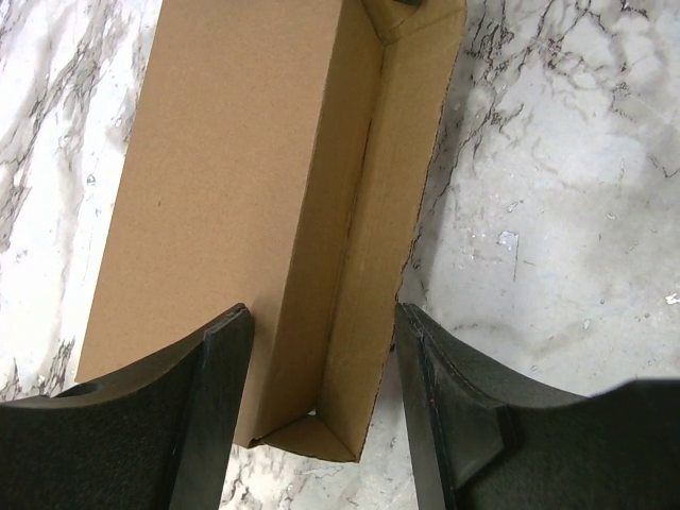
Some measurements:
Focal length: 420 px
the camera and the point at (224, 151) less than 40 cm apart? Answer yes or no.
yes
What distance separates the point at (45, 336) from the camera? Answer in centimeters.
26.7 cm
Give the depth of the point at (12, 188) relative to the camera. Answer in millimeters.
302 mm
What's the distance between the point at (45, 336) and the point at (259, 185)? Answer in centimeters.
21.1 cm
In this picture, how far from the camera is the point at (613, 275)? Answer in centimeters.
15.3 cm
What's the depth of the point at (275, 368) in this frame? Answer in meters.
0.149 m
